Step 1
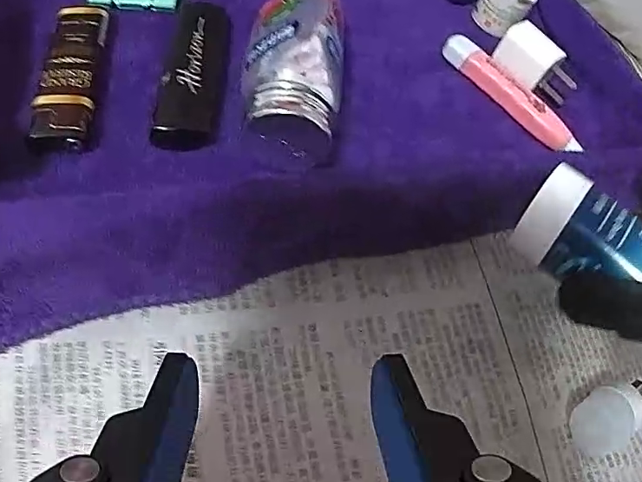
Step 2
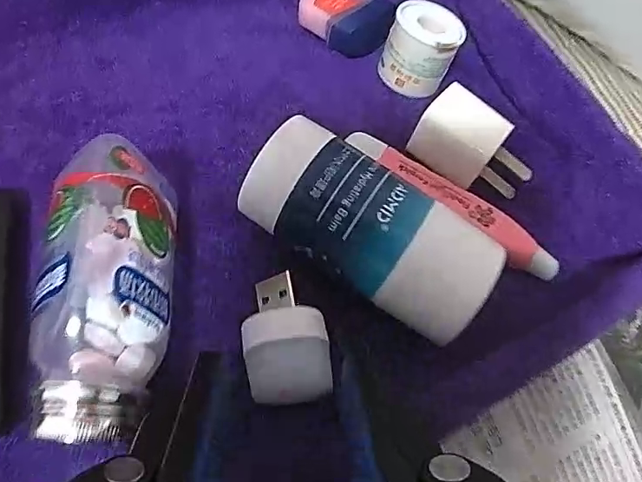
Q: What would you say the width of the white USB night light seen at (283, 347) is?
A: Width-wise, the white USB night light seen at (283, 347) comes in at 22 mm.
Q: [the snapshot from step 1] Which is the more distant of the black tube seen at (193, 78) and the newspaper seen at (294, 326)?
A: Of the black tube seen at (193, 78) and the newspaper seen at (294, 326), the camera is farther from the black tube.
